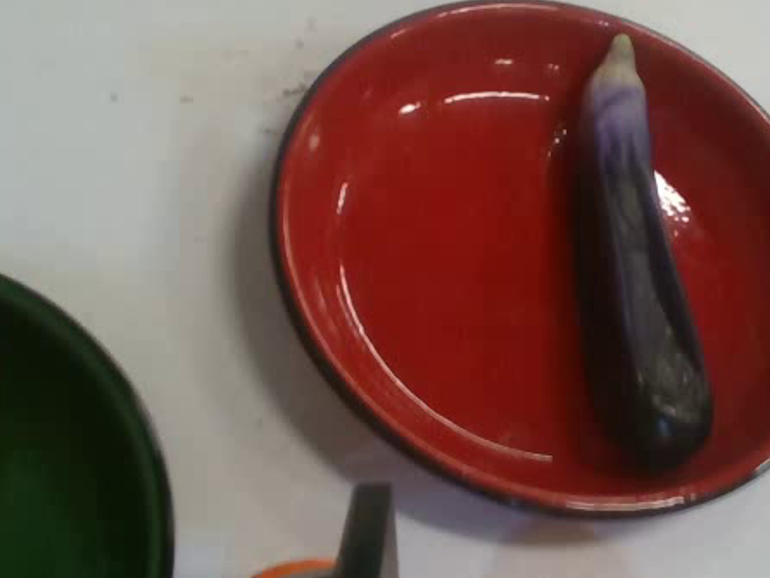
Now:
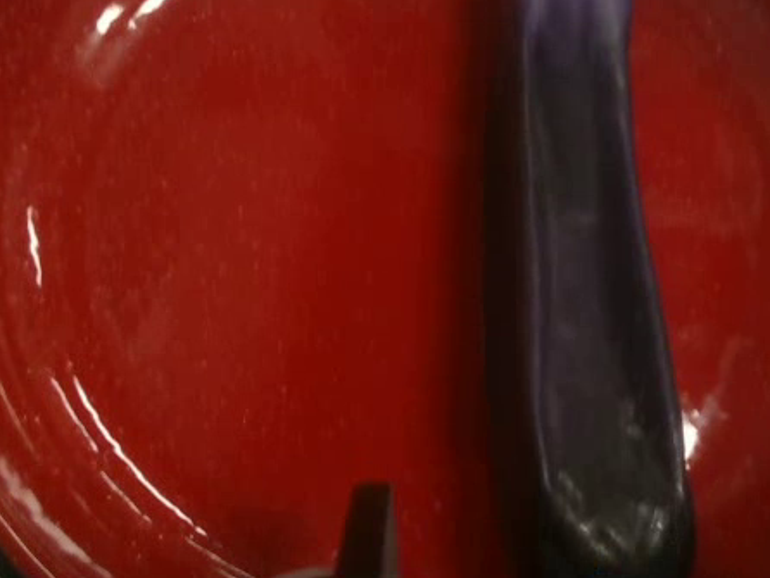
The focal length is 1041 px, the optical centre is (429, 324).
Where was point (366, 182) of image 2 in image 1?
[506, 235]
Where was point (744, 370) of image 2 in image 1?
[721, 345]
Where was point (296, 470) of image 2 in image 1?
[479, 384]
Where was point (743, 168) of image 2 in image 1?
[710, 241]
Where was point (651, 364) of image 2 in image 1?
[682, 317]
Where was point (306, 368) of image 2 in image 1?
[481, 331]
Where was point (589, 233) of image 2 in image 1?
[643, 253]
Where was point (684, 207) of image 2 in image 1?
[680, 259]
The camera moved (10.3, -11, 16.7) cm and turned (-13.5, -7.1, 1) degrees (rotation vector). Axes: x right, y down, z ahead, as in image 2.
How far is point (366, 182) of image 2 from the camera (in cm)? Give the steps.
Same point in image 1: (506, 235)
Lens distortion: small
Without the rotation = (506, 235) rotated by (13.5, 7.1, -1) degrees = (642, -29)
Disparity in x = 642 − 366 = 276 px
Pixels from centre = 642 − 429 = 213 px
Depth = (focal length × move right − pixels from centre × move ahead) ÷ disparity = (1041 × 10.3 − 213 × 16.7) ÷ 276 = (10722.3 − 3557.1) ÷ 276 = 7165.2 ÷ 276 = 26.0 cm
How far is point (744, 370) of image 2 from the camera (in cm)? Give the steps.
Same point in image 1: (721, 345)
Lens distortion: small
Without the rotation = (721, 345) rotated by (13.5, 7.1, -1) degrees = (874, 84)
Disparity in y = 84 − 370 = -286 px
Pixels from centre = 84 − 324 = -240 px
Depth = (focal length × move down − pixels from centre × move ahead) ÷ disparity = (1041 × (-11) − (-240) × 16.7) ÷ (-286) = (-11451 − (-4008)) ÷ (-286) = -7443 ÷ (-286) = 26.0 cm
